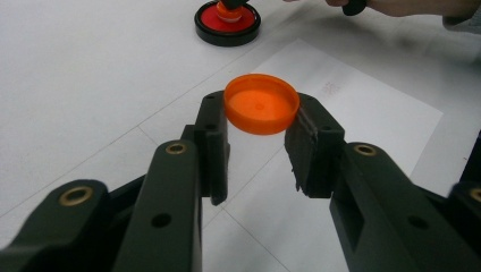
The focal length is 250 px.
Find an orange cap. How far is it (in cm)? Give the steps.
Position in the image: (261, 99)
Edge pixels: (225, 104), (298, 104)
Size in the image = 298 - 225 = 73 px
Physical size ≈ 3.2 cm
Distance = focal length * physical size / size in the image = 250 * 3.2 / 73 = 11.0 cm
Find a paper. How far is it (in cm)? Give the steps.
Position in the image: (385, 119)
Edge pixels: (268, 59), (425, 144)
Size in the image = sqrt((425 - 268)^2 + (144 - 59)^2) = 179 px
Physical size ≈ 14.8 cm
Distance = focal length * physical size / size in the image = 250 * 14.8 / 179 = 20.7 cm
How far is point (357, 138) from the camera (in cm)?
18.6
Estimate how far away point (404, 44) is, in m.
0.260
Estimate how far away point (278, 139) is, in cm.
18.3
